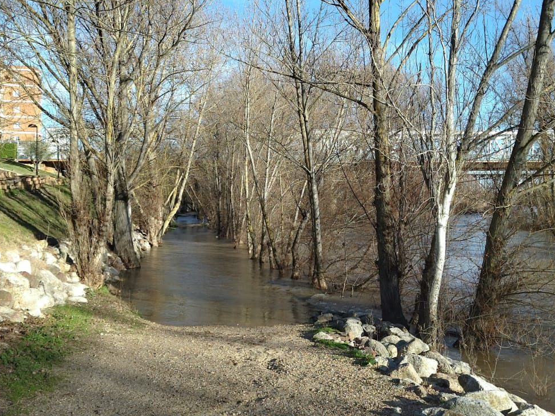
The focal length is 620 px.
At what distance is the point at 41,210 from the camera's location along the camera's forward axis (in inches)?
925

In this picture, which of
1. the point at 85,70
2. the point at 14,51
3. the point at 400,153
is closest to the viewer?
the point at 400,153

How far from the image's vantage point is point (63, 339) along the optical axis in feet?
26.4

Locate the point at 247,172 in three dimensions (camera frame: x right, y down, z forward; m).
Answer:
(-1.30, -1.54, 26.52)

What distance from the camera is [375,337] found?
955cm

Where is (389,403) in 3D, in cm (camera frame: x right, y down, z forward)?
(106, 184, 582)

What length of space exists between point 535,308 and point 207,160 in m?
29.4

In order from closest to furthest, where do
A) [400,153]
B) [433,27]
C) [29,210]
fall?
[433,27]
[400,153]
[29,210]

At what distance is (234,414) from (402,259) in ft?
20.3

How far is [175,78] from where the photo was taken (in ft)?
70.2

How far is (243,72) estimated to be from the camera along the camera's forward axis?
2327cm

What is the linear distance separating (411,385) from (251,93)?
18.1 metres

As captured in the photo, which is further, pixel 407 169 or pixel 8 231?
pixel 8 231

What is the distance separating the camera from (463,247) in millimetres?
12708

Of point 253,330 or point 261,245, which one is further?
point 261,245

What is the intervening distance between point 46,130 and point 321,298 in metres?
10.8

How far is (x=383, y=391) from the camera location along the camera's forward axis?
619 cm

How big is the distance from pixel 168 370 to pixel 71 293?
5.84m

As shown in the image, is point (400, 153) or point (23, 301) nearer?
point (23, 301)

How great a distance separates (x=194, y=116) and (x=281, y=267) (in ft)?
36.0

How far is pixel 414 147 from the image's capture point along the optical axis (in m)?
9.20

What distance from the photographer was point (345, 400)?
5.89 meters

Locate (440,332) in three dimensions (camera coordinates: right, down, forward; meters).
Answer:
(2.48, 1.89, 9.41)
